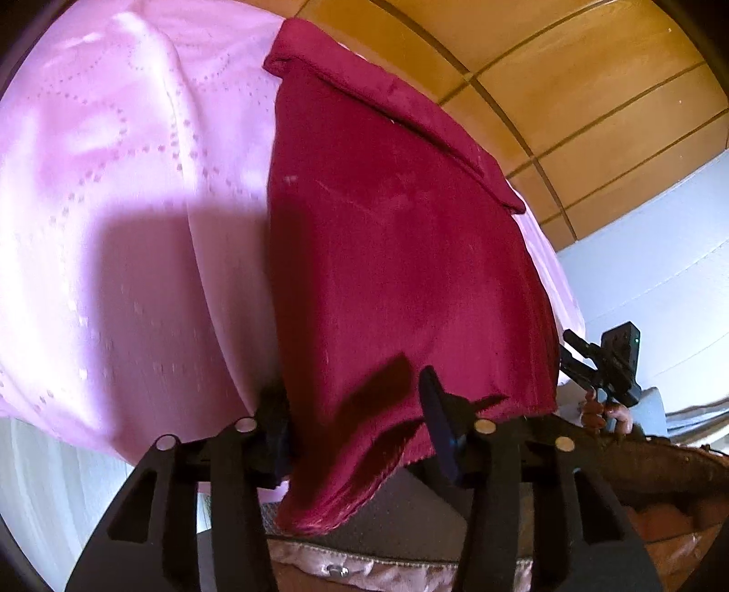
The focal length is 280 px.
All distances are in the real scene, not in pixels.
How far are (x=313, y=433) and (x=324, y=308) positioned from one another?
46 millimetres

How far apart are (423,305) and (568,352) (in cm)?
33.3

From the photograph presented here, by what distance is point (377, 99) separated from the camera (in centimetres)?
20.4

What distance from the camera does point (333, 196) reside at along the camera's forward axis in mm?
125

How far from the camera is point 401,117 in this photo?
0.224 m

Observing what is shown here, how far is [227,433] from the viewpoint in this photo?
0.071m

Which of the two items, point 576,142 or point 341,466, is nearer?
point 341,466

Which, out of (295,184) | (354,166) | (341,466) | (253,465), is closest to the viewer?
(253,465)

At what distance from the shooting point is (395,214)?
5.89 inches

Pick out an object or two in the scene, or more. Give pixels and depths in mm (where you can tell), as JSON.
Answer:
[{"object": "pink sheet", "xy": [114, 219]}, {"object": "brown patterned cloth", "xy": [661, 495]}, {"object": "dark red garment", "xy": [401, 237], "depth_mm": 145}]

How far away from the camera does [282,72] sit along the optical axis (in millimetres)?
155

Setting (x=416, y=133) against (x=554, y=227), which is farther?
(x=554, y=227)

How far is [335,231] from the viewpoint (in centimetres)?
11.7

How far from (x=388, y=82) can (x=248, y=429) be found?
0.337 metres

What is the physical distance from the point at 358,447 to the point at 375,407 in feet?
0.061

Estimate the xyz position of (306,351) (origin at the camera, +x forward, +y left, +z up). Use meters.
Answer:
(0.099, 0.021, -0.017)

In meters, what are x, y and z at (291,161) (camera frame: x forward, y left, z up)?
(0.120, 0.035, 0.069)

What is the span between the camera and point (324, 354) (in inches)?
3.95
